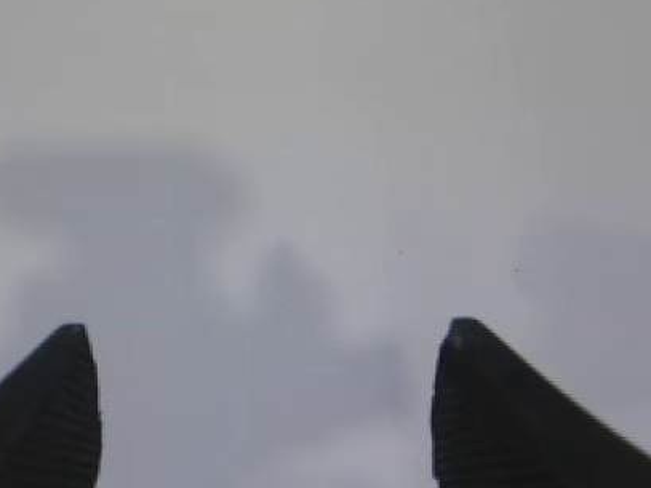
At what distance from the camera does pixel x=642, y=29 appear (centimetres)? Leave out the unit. 33.7
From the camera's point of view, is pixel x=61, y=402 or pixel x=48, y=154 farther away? pixel x=48, y=154
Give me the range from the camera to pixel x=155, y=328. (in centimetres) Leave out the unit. 28.1
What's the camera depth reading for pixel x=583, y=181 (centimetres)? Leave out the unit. 31.2
